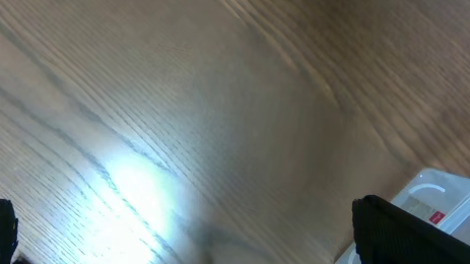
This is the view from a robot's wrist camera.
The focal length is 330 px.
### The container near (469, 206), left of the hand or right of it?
right

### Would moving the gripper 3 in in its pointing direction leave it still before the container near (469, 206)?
yes

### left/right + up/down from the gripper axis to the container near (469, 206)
9.2 in to the right and 5.3 in down

